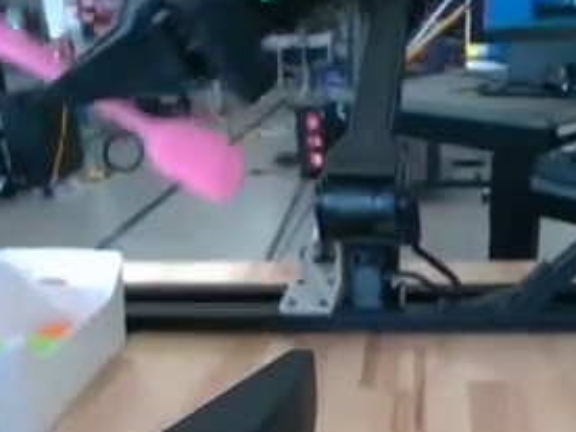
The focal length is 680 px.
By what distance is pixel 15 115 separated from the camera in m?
4.271

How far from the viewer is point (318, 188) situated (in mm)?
603

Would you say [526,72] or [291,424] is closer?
[291,424]

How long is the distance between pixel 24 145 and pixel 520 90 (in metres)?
3.786

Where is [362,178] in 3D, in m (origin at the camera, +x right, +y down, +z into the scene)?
(0.066, -0.032, 0.588)

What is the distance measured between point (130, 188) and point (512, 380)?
394.4 cm

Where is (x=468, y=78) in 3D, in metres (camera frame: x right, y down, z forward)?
(0.320, -0.243, 1.175)

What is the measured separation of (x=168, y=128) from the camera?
0.423 metres

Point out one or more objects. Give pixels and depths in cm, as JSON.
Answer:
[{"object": "white tub", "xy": [7, 355], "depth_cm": 47.1}]

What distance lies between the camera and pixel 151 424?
20.19 inches

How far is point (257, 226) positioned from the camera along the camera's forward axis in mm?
3556

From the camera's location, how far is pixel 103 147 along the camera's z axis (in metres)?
4.762

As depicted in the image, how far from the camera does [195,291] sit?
0.706m

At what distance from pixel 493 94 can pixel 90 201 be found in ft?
11.101

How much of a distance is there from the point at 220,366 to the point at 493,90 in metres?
0.698

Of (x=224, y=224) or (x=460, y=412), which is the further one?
(x=224, y=224)

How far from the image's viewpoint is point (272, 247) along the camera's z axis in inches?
128.62

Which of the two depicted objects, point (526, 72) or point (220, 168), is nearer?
point (220, 168)
